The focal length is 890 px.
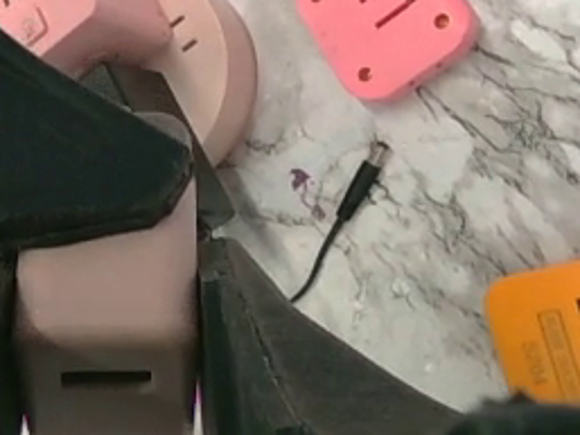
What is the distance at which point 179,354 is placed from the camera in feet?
0.406

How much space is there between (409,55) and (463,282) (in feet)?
0.300

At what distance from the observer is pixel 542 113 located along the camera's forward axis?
35.1cm

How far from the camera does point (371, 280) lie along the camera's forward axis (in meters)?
0.376

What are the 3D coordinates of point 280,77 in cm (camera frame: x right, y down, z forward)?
(-0.4, -6.2, 39.1)

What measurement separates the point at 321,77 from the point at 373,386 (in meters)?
0.307

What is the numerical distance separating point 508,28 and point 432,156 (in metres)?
0.058

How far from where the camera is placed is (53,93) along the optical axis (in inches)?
5.11

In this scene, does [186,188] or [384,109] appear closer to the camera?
[186,188]

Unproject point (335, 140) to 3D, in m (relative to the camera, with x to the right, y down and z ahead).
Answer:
(0.018, -0.033, 0.382)

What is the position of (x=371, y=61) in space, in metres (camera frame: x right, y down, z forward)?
(0.032, -0.062, 0.358)

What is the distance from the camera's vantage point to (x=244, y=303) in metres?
0.110

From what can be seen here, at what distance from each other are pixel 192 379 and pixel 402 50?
247 millimetres

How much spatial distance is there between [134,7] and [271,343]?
280 millimetres

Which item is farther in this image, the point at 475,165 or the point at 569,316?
the point at 475,165

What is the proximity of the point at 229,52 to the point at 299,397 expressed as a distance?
30.3 cm

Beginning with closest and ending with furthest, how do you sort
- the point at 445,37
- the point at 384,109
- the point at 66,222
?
the point at 66,222 → the point at 445,37 → the point at 384,109

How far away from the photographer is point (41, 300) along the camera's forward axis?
12.0cm

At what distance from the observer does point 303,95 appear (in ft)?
1.271

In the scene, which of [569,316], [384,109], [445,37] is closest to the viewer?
[569,316]

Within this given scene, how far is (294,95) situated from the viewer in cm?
38.9

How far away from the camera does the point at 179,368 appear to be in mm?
125
